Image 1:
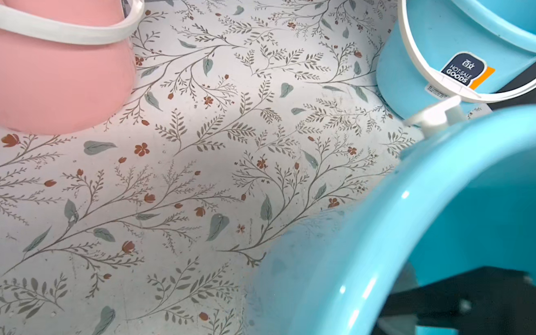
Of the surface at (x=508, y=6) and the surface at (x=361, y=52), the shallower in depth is the surface at (x=508, y=6).
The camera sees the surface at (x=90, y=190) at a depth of 31 cm.
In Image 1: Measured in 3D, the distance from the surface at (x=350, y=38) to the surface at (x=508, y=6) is 23 cm.
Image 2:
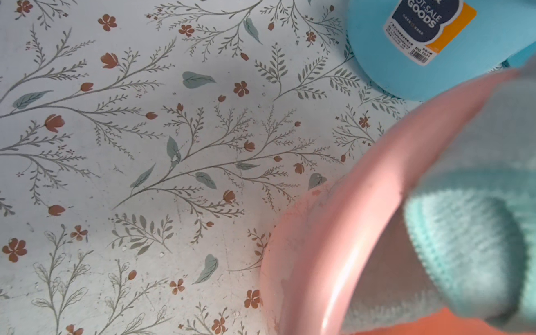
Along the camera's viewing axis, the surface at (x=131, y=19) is 31 cm out.
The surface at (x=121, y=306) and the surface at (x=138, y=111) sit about 17 cm from each other.
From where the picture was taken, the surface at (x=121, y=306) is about 24 cm away.
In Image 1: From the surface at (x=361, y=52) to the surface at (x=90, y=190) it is 46 cm.
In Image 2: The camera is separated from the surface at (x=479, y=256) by 5 cm.
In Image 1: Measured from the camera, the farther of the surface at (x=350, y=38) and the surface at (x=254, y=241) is the surface at (x=350, y=38).
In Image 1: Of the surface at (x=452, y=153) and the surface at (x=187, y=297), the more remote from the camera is the surface at (x=187, y=297).
